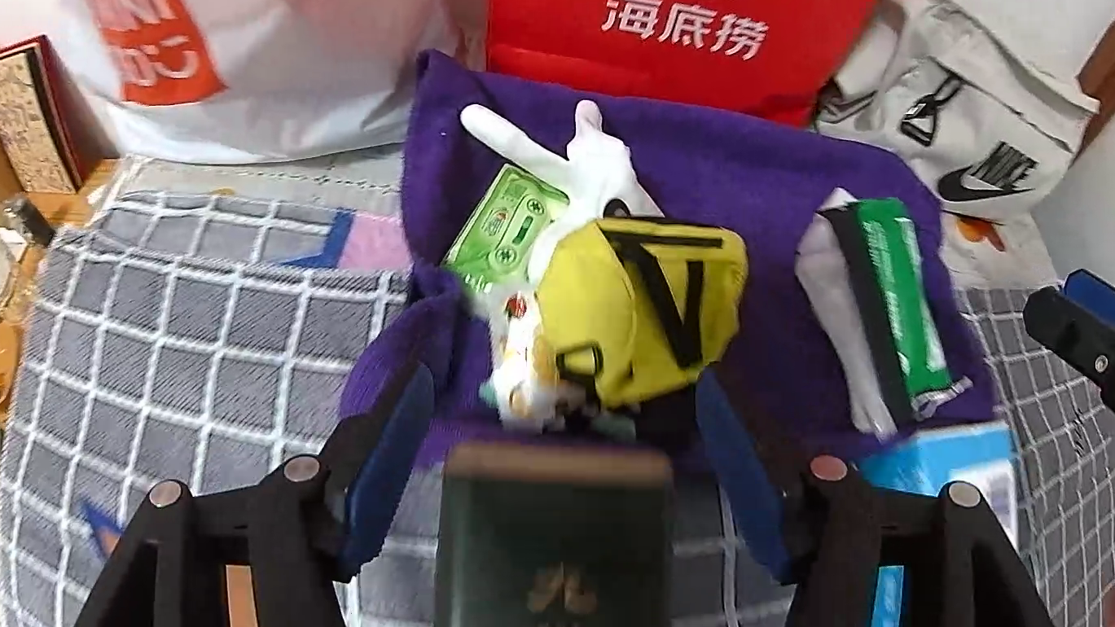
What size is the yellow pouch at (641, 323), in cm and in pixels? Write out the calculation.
Physical span ≈ 7.8 cm
Edge pixels: (641, 219), (641, 401)
Apparent span = 401 - 219 = 182 px
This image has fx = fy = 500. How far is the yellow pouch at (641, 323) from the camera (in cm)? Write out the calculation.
Distance from the camera = focal length · physical span / apparent span = 500 · 7.8 / 182 = 21.4 cm
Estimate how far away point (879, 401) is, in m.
0.215
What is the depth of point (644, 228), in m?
0.214
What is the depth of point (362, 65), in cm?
22.8
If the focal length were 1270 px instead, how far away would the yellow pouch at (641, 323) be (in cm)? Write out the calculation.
Distance from the camera = focal length · physical span / apparent span = 1270 · 7.8 / 182 = 54.4 cm
